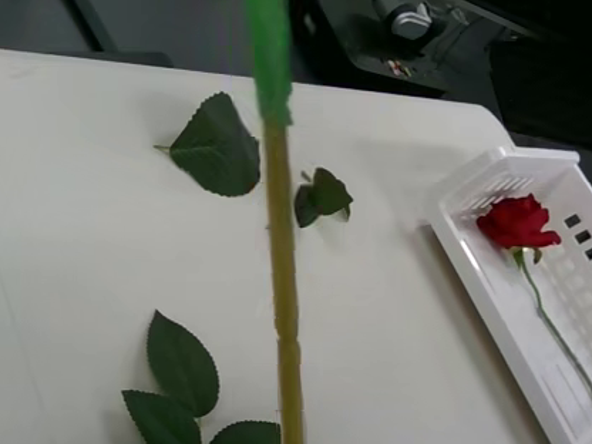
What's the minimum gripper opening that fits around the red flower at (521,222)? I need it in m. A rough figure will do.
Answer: 0.08 meters
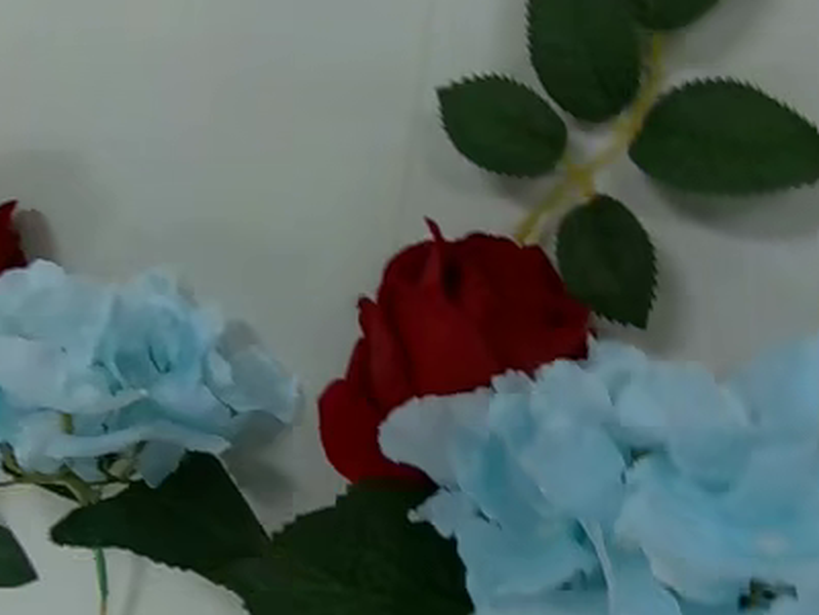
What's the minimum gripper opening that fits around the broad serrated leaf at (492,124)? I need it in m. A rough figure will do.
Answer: 0.04 meters
